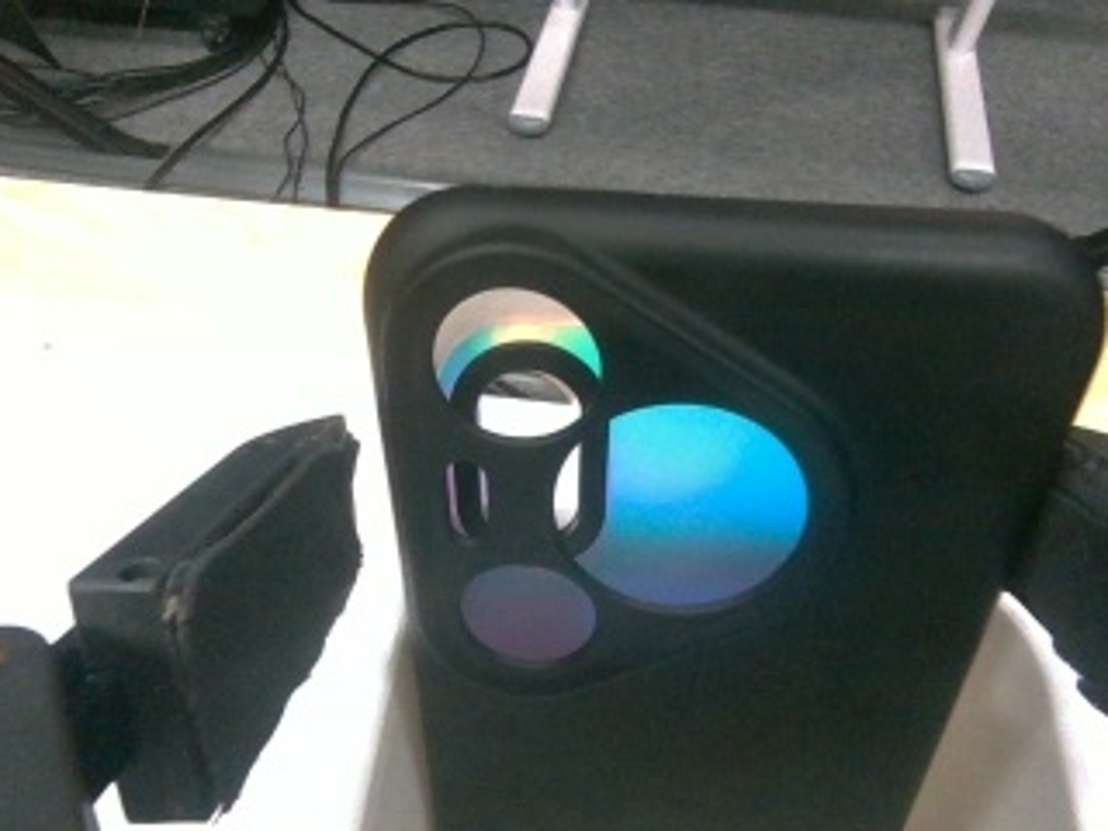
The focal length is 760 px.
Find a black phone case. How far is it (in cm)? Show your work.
Pixel: (735, 521)
Edge pixels: (396, 508), (1037, 508)
Apparent size = 1037 - 396 = 641 px
True size ~ 6.8 cm
Distance = focal length * true size / apparent size = 760 * 6.8 / 641 = 8.1 cm
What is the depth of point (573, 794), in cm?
10.1
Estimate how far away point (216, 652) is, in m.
0.065
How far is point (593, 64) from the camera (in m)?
1.435
